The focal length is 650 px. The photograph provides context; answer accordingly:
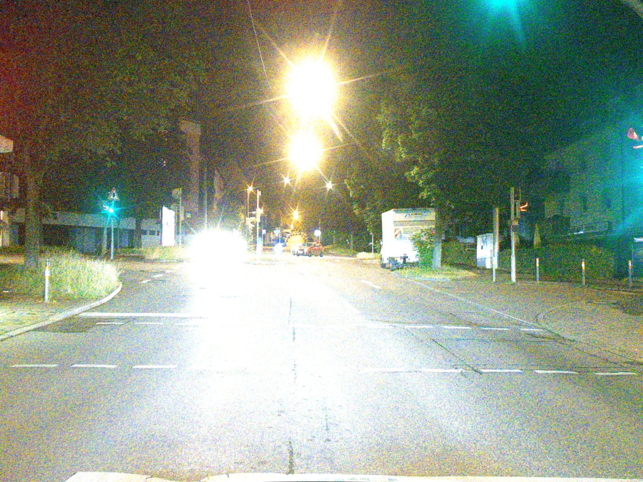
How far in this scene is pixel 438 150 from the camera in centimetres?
2775

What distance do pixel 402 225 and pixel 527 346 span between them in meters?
22.5

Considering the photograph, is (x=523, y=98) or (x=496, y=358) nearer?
(x=496, y=358)

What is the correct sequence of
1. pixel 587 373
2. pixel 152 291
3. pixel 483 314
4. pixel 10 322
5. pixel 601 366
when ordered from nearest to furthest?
pixel 587 373 < pixel 601 366 < pixel 10 322 < pixel 483 314 < pixel 152 291

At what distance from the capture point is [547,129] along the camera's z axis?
28742 mm

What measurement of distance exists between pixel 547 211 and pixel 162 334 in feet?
142

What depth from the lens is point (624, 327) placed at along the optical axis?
1158 centimetres

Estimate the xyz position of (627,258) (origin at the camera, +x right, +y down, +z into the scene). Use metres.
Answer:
(17.96, 0.99, 38.38)

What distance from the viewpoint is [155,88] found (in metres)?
20.0

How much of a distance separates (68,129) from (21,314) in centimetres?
926

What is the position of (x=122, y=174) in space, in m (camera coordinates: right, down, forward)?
(-15.07, -4.78, 48.94)

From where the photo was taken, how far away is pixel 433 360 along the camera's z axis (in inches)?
334

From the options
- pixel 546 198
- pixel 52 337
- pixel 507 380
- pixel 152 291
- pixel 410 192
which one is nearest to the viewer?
pixel 507 380

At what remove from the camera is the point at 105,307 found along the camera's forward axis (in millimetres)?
14405

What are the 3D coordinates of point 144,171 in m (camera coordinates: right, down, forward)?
(-13.16, -4.95, 48.14)

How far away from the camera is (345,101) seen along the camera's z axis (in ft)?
146

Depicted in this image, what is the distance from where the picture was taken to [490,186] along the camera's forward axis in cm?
2792

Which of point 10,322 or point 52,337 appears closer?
point 52,337

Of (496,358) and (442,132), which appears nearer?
(496,358)

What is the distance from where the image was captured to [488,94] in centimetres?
2545

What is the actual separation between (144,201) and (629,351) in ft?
143

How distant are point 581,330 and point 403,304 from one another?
210 inches

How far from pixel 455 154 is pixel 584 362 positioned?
2146 cm
